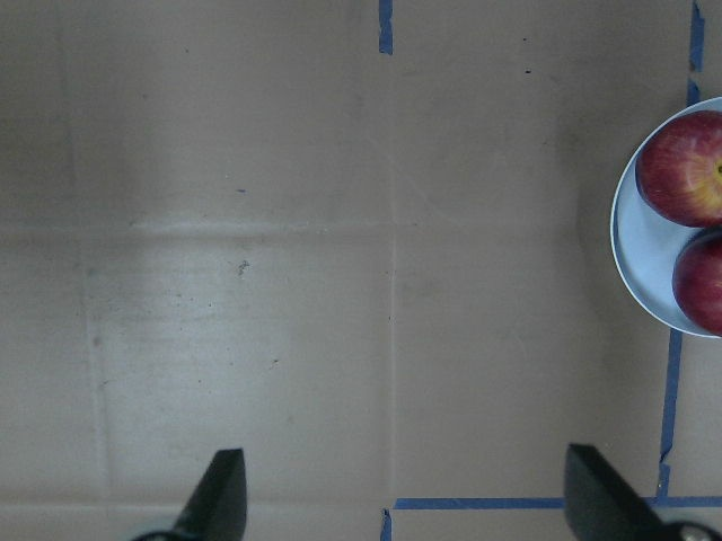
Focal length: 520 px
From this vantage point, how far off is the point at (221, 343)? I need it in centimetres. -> 43.2 centimetres
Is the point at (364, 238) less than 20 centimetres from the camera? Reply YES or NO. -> NO
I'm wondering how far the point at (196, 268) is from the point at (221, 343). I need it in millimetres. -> 65 millimetres
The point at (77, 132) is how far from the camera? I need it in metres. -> 0.408 metres
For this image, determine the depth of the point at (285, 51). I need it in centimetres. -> 39.6 centimetres
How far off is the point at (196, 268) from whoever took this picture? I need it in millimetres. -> 423 millimetres
